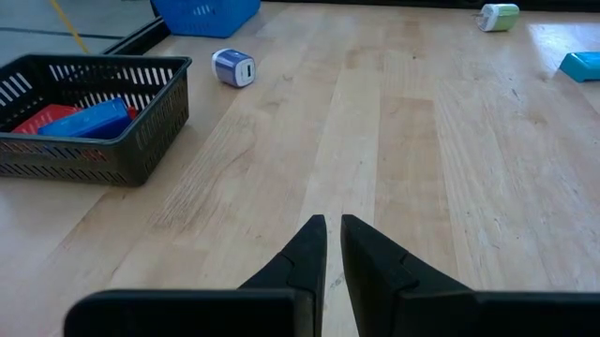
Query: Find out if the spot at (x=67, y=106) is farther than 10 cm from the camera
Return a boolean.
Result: True
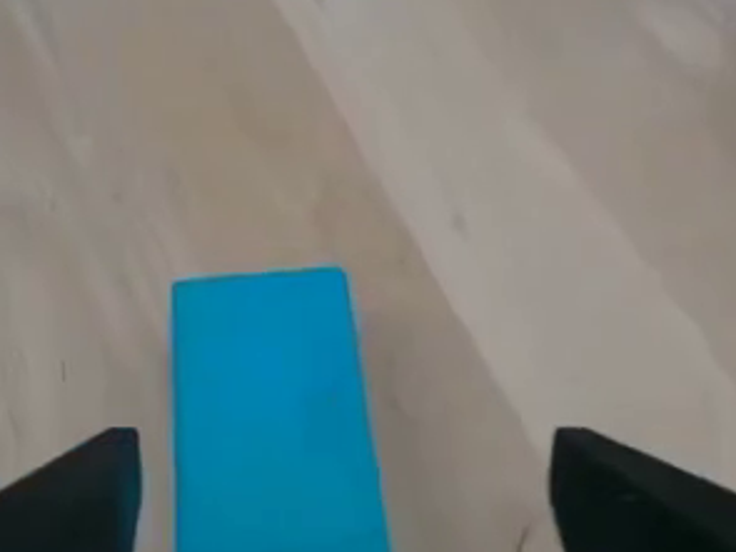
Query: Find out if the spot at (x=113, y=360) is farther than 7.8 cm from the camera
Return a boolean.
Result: True
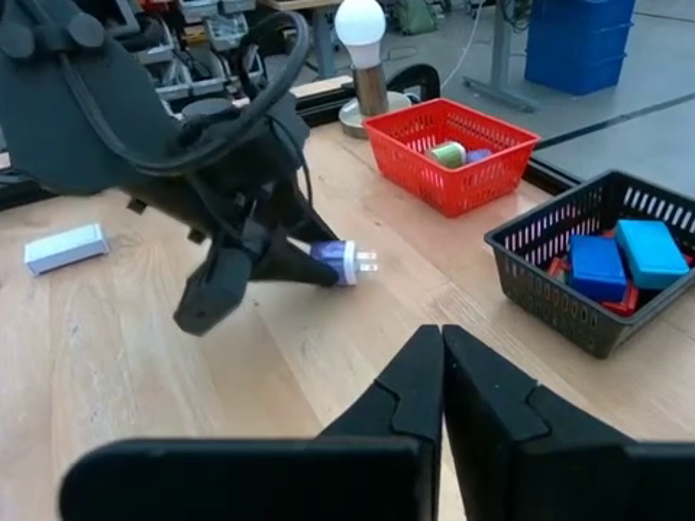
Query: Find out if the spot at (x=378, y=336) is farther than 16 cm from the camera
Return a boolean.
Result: True
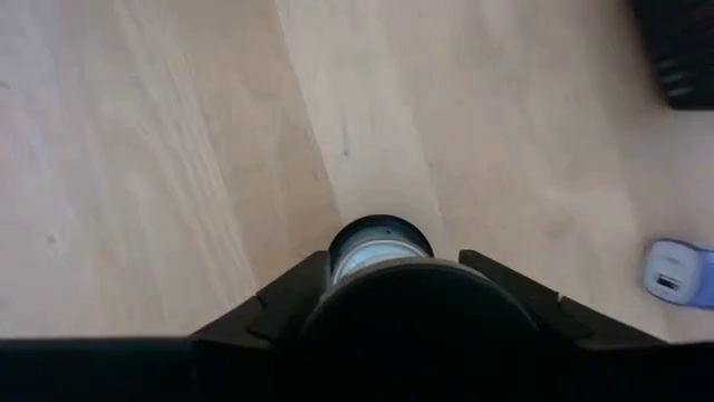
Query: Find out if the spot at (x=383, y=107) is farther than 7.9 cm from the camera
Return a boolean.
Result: True
